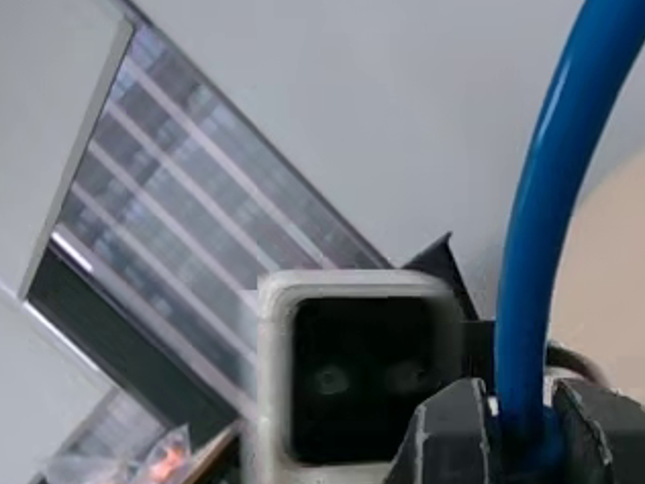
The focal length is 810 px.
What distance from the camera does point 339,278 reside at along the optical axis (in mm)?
192

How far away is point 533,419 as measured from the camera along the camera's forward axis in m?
0.081

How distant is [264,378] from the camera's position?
0.193 meters

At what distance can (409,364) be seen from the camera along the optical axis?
19.1 centimetres

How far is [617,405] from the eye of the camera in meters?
0.080

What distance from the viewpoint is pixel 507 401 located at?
8.1cm

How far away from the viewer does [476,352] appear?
0.197 metres

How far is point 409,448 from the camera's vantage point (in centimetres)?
7.4

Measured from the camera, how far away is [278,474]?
18.8 centimetres
